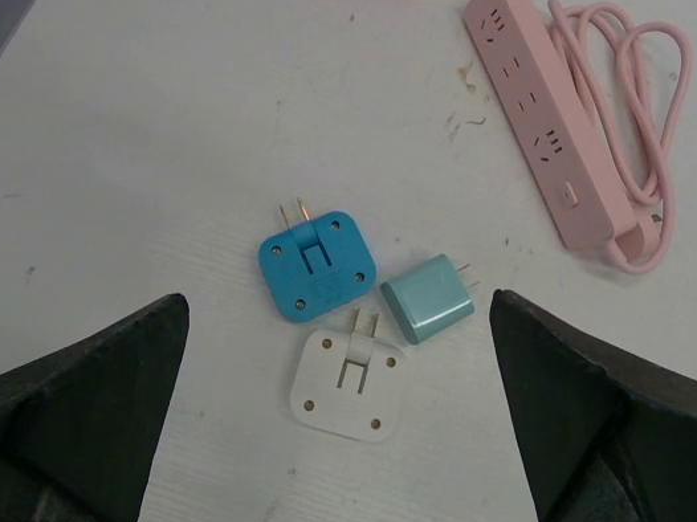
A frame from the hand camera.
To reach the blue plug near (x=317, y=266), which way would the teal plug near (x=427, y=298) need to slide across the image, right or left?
left
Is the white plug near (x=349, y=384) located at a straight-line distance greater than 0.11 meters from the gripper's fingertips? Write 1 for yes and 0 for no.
1
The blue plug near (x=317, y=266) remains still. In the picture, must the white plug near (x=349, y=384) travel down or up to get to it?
up
